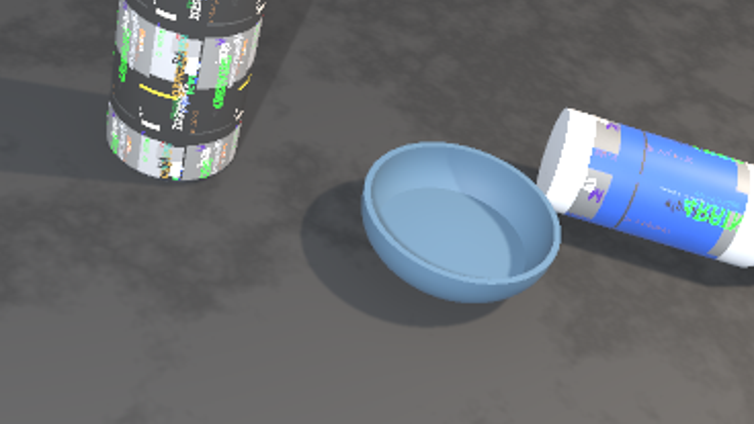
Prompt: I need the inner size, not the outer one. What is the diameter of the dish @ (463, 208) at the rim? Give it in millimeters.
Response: Approx. 96 mm.

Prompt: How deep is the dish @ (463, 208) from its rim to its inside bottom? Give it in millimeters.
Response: Approx. 22 mm.

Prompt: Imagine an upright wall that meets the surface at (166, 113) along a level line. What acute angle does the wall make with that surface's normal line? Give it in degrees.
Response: Approx. 90°.

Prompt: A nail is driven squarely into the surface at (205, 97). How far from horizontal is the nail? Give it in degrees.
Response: Approx. 0°.

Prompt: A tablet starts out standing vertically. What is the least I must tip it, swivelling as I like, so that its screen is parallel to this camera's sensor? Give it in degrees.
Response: Approx. 41°.

